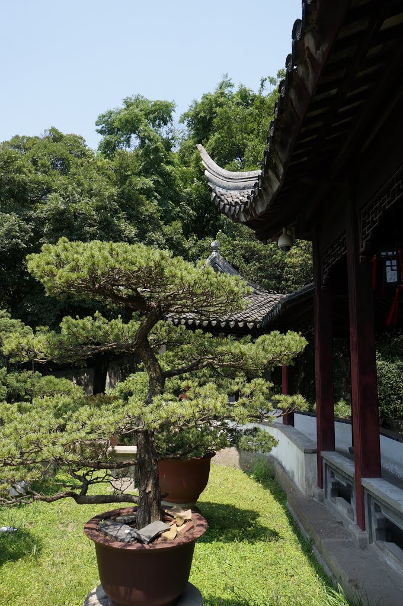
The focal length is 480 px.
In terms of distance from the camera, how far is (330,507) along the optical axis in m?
4.34

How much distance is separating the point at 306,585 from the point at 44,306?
14092 millimetres

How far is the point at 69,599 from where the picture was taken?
3295 millimetres

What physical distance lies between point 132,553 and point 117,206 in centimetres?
1534

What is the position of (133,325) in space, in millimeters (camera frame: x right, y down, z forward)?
(-549, 183, 3814)

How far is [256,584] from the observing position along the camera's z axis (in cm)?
346

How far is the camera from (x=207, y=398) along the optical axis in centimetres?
319

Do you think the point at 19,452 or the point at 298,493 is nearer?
the point at 19,452

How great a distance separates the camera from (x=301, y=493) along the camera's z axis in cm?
513

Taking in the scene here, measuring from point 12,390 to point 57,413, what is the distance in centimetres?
328

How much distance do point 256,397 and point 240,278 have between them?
3.07ft

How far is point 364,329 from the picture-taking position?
350 centimetres

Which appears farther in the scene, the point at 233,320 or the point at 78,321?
the point at 233,320

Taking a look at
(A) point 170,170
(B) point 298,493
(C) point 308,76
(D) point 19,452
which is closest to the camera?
(C) point 308,76

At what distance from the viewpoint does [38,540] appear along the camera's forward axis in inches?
176

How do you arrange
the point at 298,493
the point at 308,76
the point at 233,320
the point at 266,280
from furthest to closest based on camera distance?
the point at 266,280, the point at 233,320, the point at 298,493, the point at 308,76

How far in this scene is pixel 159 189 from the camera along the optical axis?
2194 centimetres

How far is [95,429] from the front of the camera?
117 inches

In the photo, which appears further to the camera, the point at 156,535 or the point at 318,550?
the point at 318,550

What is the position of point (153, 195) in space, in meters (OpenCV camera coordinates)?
(-2.13, -4.74, 20.97)

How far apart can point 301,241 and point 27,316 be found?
10185mm

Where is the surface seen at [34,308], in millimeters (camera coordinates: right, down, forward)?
(-5558, 167, 15789)

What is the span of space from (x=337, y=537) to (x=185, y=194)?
2085 cm
